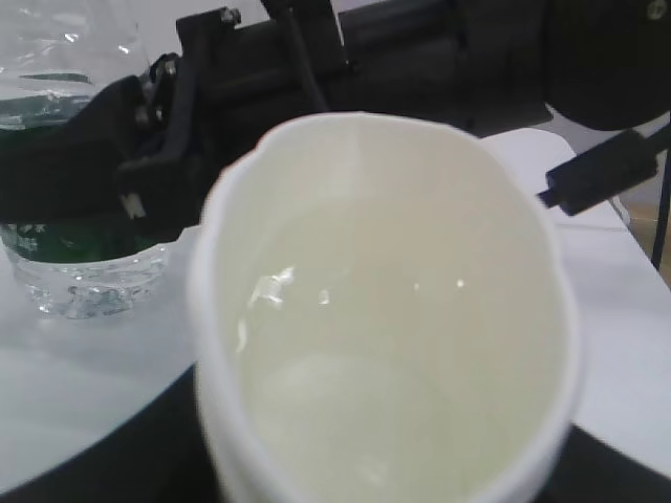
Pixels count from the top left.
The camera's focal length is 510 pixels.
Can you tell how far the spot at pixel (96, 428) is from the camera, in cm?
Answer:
The depth is 17.9 centimeters.
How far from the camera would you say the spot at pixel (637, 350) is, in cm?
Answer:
Looks like 22.6 centimeters.
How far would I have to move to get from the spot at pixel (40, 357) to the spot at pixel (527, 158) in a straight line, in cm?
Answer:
They're about 37.1 centimeters apart.
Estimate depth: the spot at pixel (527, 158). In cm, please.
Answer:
About 42.8 centimeters.
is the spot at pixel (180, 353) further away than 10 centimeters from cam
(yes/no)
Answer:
Yes.
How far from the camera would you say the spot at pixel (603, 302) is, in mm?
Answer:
Roughly 256 millimeters.
